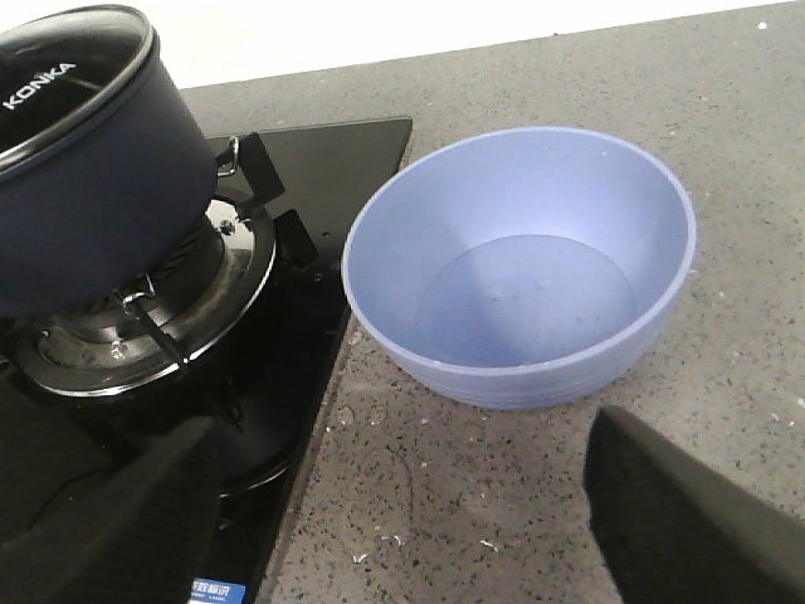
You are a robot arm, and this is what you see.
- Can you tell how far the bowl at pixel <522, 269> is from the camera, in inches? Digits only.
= 12.8
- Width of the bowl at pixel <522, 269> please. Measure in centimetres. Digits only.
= 13.9
